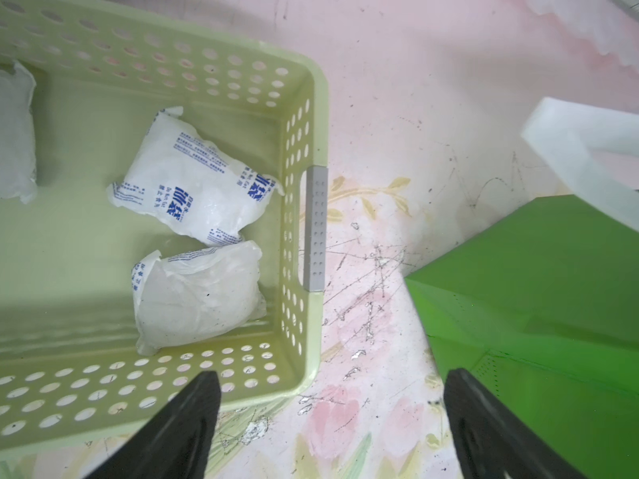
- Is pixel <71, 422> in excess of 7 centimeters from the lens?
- Yes
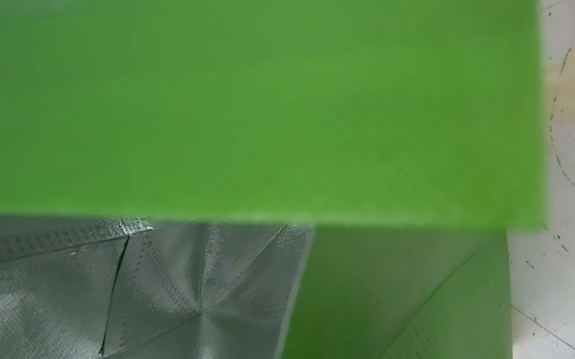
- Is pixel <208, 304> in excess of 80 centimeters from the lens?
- No
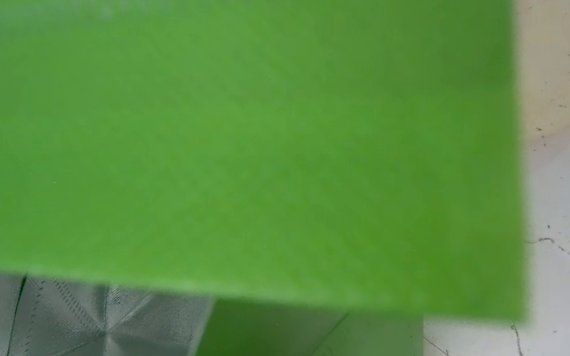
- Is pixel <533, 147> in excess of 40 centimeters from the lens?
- No
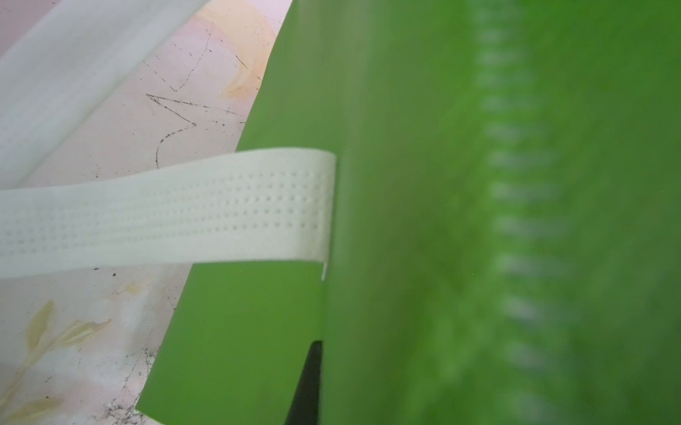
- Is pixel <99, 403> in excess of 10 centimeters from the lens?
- Yes
